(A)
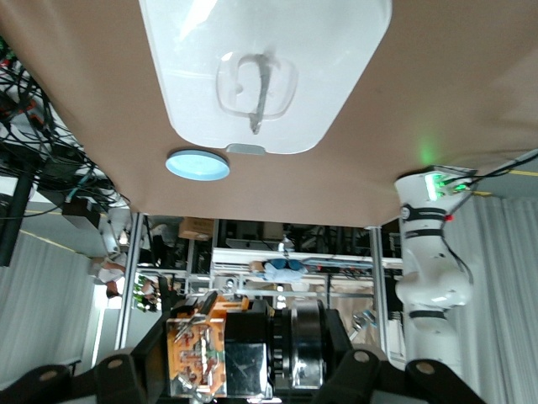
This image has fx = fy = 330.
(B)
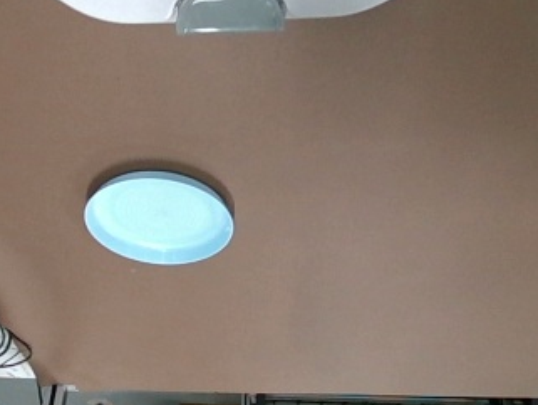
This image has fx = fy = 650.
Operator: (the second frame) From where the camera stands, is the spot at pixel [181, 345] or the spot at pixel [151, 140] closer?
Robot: the spot at pixel [151, 140]
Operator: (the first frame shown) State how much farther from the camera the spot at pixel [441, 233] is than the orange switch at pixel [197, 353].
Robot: about 0.813m
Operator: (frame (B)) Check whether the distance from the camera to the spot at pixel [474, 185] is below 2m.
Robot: yes
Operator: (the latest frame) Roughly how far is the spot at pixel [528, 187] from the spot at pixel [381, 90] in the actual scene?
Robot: about 0.244m
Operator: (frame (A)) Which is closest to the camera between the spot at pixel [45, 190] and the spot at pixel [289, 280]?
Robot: the spot at pixel [45, 190]
